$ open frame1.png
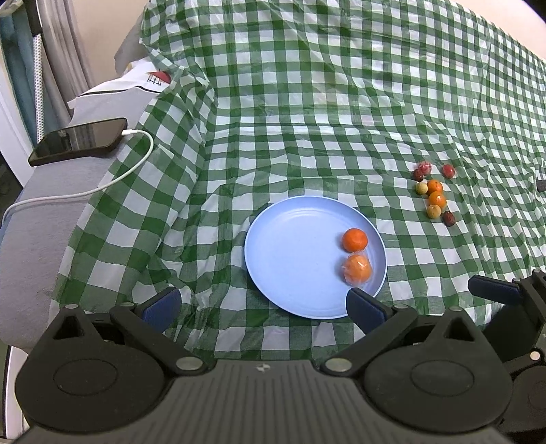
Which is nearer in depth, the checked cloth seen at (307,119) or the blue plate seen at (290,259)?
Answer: Pretty sure it's the blue plate.
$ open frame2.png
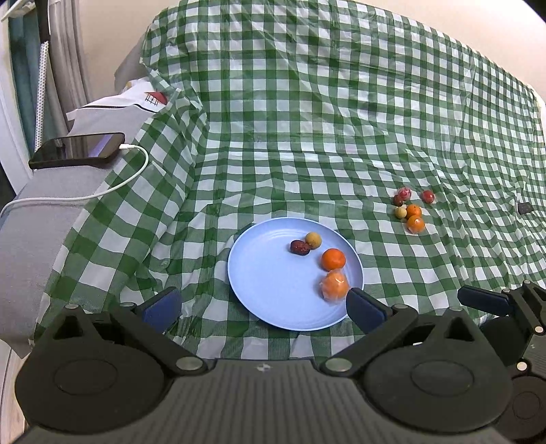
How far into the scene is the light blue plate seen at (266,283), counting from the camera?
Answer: I'd say 0.357 m.
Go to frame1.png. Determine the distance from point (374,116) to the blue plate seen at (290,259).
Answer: approx 0.478 m
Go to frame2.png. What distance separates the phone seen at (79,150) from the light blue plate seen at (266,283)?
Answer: They're about 0.344 m apart.
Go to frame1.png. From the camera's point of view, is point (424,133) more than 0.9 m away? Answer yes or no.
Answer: No.
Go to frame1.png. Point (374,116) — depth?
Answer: About 0.578 m.
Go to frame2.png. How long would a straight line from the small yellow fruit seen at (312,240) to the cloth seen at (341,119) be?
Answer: That's roughly 0.415 m.
